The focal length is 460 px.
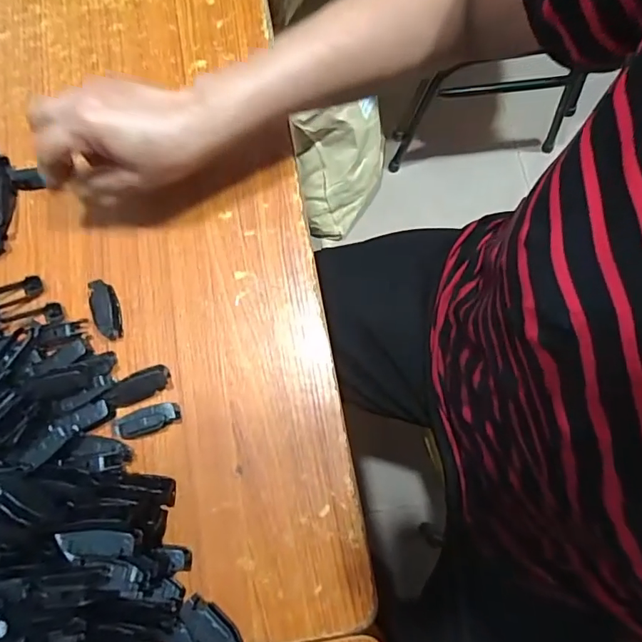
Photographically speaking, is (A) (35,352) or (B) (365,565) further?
(A) (35,352)

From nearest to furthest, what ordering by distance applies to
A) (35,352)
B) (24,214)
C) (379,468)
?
(35,352) → (24,214) → (379,468)

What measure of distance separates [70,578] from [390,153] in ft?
3.069

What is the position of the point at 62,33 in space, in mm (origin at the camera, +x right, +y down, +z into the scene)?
(-253, -281, 454)

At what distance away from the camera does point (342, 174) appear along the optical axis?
918 mm

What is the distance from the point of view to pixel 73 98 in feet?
1.039

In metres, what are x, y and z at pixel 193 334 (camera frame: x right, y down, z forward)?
(-0.104, 0.011, 0.380)

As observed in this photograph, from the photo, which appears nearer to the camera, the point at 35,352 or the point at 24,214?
the point at 35,352

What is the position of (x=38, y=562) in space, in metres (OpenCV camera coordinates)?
(-0.182, 0.156, 0.300)

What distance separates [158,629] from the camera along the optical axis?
12.15 inches

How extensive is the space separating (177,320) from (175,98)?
16.7cm

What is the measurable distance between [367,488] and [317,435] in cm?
60.6

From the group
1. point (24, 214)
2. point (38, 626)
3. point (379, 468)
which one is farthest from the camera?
point (379, 468)

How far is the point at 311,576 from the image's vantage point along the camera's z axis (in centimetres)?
33.4

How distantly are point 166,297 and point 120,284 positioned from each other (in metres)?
0.042

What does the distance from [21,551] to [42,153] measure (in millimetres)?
267

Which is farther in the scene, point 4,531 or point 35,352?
point 35,352

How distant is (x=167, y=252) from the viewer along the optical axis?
39.5 cm

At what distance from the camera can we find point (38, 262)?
40.5 centimetres

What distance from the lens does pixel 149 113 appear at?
1.046 ft

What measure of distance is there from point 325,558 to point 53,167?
343mm

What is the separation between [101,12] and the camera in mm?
458

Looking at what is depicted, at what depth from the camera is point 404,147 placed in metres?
0.991
